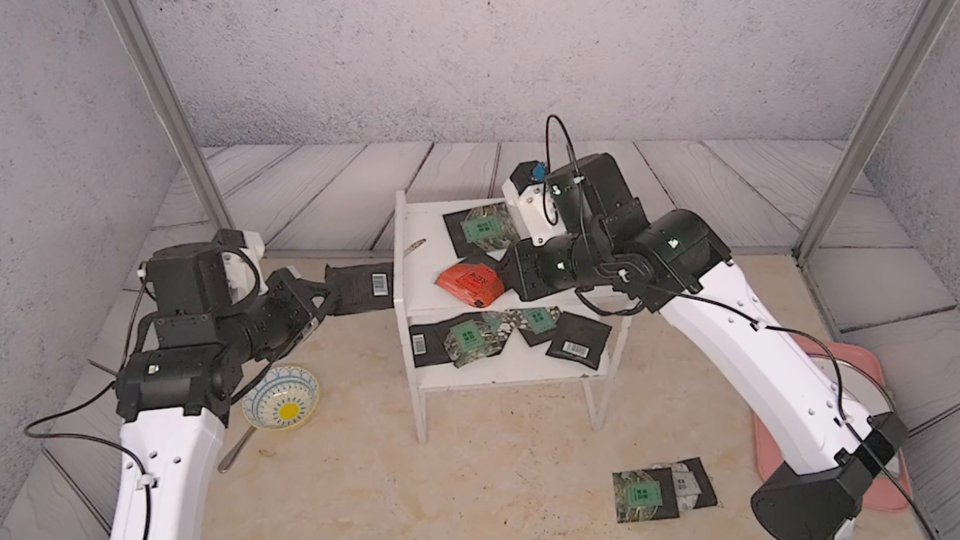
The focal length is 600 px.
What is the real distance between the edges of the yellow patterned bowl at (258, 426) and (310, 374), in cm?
11.6
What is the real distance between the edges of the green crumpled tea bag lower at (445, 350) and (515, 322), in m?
0.114
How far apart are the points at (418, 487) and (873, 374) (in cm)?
78.9
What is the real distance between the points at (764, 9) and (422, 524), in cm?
92.9
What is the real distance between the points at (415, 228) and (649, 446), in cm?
51.0
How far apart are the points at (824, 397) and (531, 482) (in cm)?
52.8
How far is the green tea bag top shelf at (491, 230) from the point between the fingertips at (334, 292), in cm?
21.8
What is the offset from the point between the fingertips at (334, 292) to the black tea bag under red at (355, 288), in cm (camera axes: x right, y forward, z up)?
2.5, 0.2, 0.5
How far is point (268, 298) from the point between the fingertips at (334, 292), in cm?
10.9
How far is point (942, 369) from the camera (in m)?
0.902
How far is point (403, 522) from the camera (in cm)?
88.5
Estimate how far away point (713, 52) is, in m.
0.960
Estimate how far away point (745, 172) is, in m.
1.137
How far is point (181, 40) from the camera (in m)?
0.939
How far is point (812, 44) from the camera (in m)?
0.950
